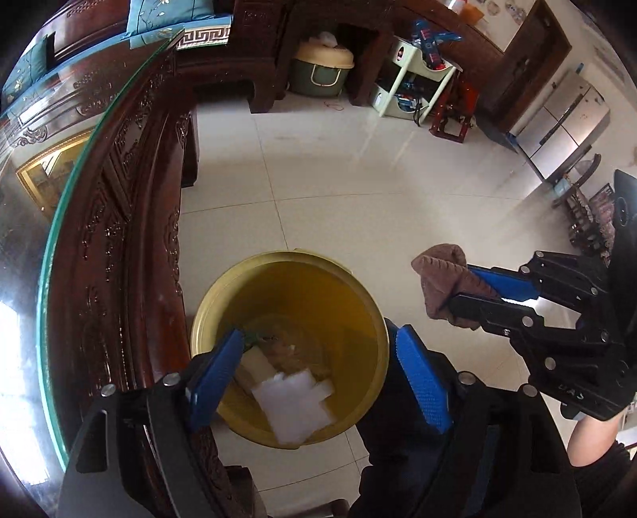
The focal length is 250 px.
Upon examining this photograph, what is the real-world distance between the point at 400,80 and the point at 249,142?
3.017 ft

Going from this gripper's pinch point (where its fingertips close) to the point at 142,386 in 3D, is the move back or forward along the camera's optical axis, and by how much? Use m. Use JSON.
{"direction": "forward", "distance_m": 0.030}

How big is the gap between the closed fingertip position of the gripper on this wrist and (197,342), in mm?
233

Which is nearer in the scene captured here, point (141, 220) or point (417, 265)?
point (417, 265)

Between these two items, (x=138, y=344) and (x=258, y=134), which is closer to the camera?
(x=138, y=344)

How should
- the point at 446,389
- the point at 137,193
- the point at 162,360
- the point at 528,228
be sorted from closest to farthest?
the point at 446,389, the point at 162,360, the point at 137,193, the point at 528,228

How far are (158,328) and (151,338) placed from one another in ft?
0.06

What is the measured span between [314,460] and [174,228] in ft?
1.97

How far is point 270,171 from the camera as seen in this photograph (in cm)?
81.3

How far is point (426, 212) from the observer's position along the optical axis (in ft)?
3.11

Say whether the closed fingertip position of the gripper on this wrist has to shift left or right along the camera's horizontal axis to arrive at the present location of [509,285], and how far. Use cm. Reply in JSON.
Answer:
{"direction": "right", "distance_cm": 11.8}

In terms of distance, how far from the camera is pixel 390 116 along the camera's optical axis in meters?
1.27

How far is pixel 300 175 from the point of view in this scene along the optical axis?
84.2cm

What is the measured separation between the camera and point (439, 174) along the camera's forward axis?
1128 mm

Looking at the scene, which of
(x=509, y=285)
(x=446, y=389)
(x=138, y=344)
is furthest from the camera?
(x=138, y=344)

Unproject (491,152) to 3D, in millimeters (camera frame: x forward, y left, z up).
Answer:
(1665, -1583, 1045)

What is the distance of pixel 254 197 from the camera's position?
0.75 metres

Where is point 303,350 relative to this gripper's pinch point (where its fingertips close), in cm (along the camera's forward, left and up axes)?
(39.1, 3.6, -15.1)

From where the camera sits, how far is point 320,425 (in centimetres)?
29.6

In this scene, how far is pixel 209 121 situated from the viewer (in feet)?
2.83

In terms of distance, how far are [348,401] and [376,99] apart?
4.918 ft

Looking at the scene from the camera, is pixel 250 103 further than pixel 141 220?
Yes

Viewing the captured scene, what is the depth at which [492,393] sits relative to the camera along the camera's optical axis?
0.207ft

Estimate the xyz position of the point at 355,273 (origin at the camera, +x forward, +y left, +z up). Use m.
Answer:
(0.728, -0.106, -0.022)

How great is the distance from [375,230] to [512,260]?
34.76 inches

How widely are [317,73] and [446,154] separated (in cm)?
91.4

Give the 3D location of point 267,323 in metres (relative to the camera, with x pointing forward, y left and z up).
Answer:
(0.527, 0.117, -0.127)
